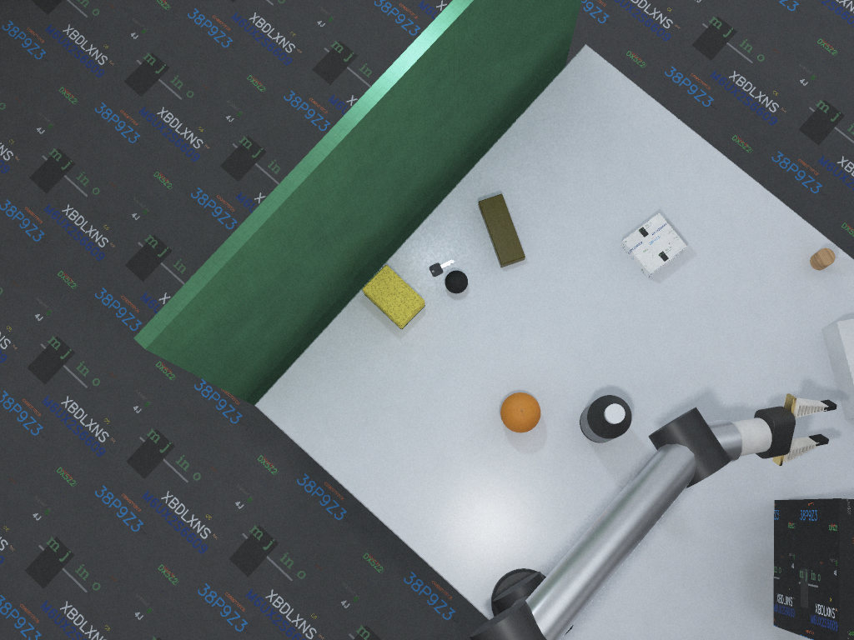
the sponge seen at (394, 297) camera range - 1.78 m.
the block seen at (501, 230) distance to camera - 1.81 m.
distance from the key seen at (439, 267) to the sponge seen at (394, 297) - 0.10 m.
